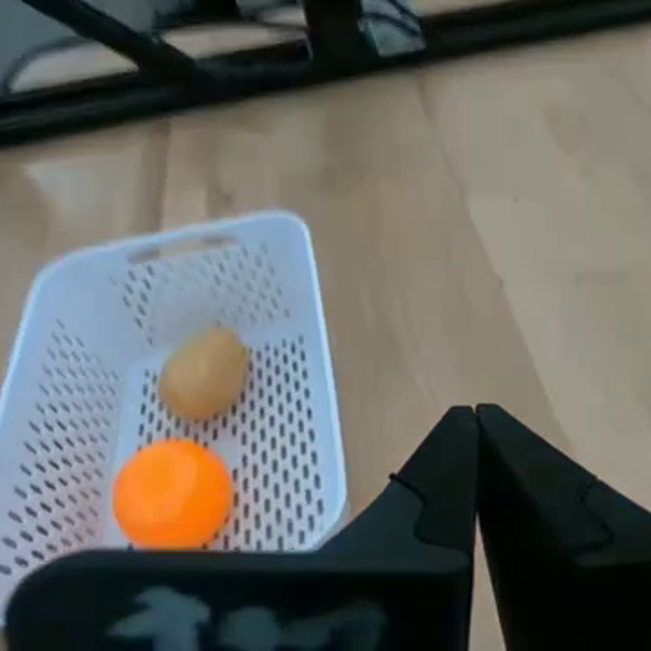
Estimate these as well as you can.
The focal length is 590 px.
Which lateral direction should the tan potato be displaced in so that it is horizontally centred in the frame, the camera remaining stationary? right
Left or right: in which direction does the basket at 132,292 need to move to be horizontally centred, with the camera kept still? right
Is the tan potato more than 3 centimetres wide from edge to edge? yes
